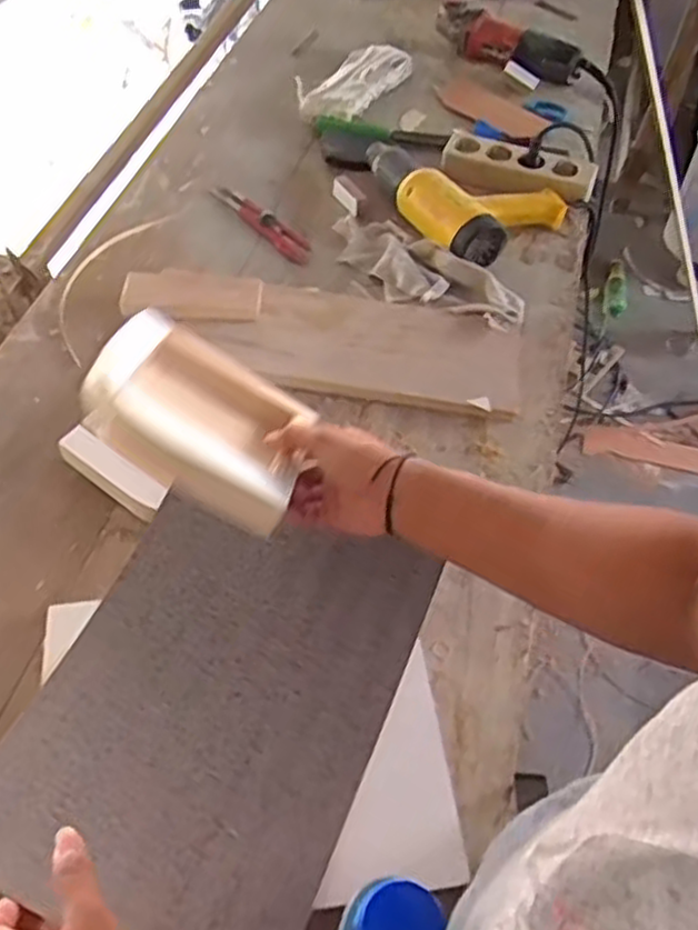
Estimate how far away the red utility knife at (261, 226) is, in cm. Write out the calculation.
Opposite edges: (215, 188), (308, 262)
Physical size across the view ≈ 14.8 cm
Apparent size = √((308 − 215)² + (262 − 188)²) = 119 px
Focal length ≈ 790 px
Depth = focal length × physical size / apparent size = 790 × 14.8 / 119 = 98.3 cm
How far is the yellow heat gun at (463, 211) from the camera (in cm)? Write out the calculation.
Opposite edges: (367, 160), (565, 217)
Physical size across the view ≈ 25.4 cm
Apparent size = √((565 − 367)² + (217 − 160)²) = 206 px
Depth = focal length × physical size / apparent size = 790 × 25.4 / 206 = 97.4 cm
